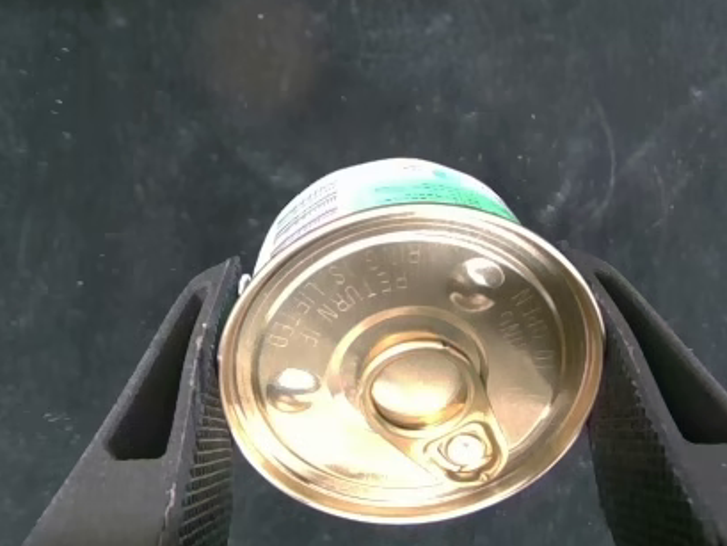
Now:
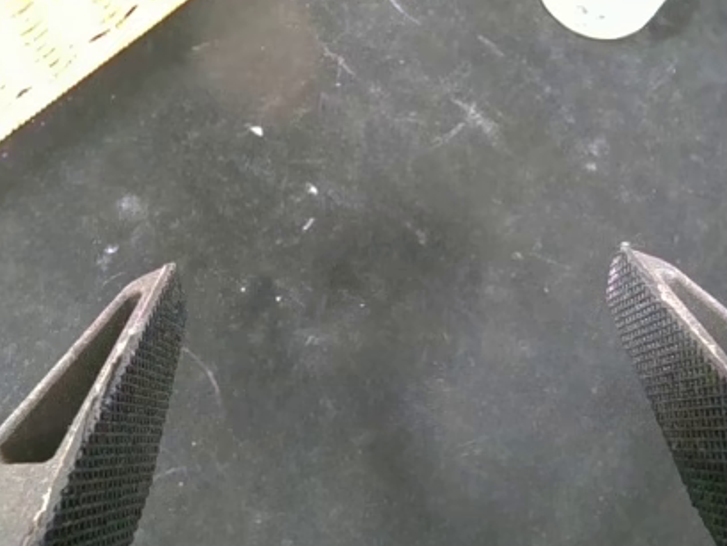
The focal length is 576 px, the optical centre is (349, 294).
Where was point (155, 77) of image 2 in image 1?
out of view
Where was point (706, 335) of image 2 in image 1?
on the gripper
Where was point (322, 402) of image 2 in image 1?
out of view
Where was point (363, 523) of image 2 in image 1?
out of view
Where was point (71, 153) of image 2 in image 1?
out of view
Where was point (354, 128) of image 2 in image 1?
out of view
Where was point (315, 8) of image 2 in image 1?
out of view
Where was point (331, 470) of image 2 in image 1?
out of view
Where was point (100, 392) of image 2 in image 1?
on the gripper
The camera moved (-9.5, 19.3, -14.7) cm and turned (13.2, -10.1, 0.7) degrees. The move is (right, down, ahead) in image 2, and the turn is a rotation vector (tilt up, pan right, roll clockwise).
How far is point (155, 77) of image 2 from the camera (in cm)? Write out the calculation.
In image 1: out of view, so can't triangulate
Depth by eye ≈ 25.4 cm
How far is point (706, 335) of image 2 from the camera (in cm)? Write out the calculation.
In image 1: it moves with the camera, so can't triangulate
Depth by eye ≈ 9.4 cm
